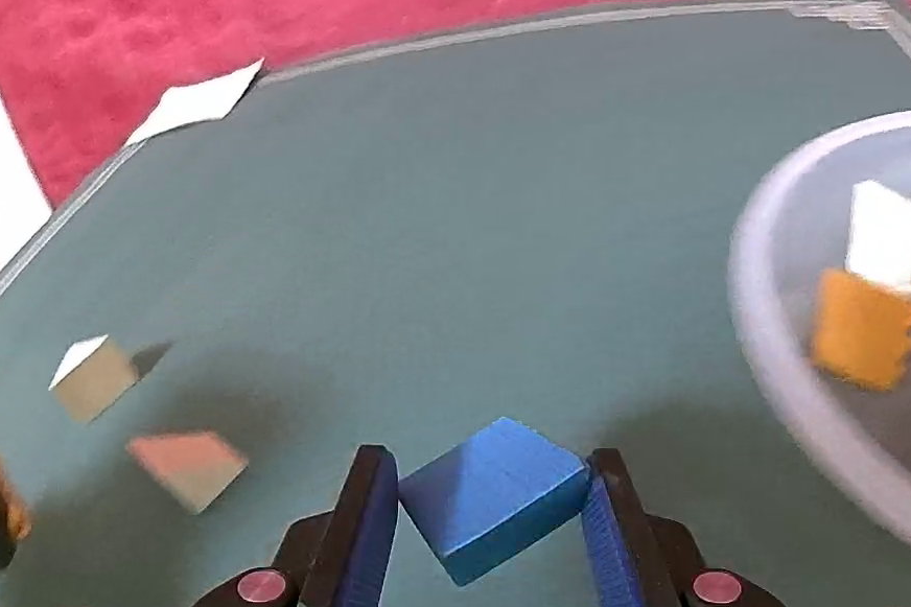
Before the grasp: does the blue block at (x=485, y=500) fit within a 1 cm grip aperture? Write 1 for yes and 0 for no.

0

distance camera the blue block at (x=485, y=500)
No need to be exact.

around 11 cm

